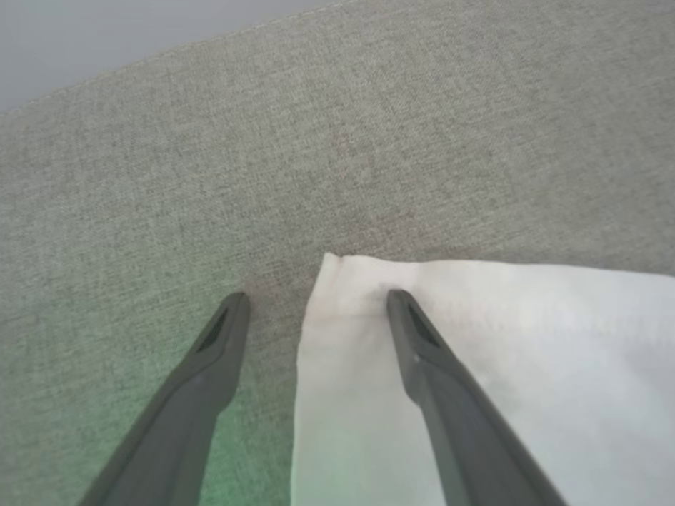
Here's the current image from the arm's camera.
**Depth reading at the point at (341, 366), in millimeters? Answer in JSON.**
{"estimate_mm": 96}

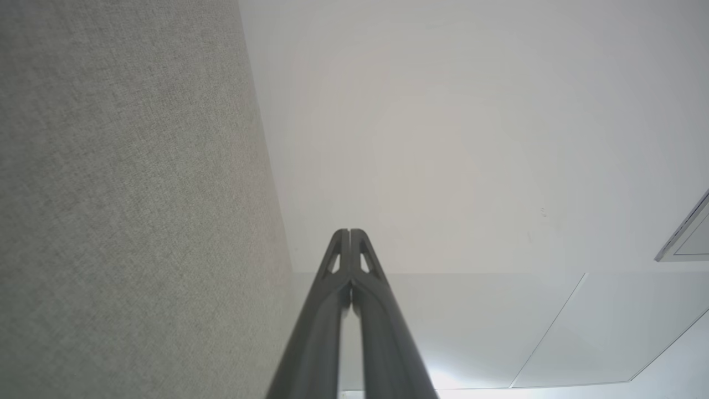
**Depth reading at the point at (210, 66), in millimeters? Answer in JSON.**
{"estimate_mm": 242}

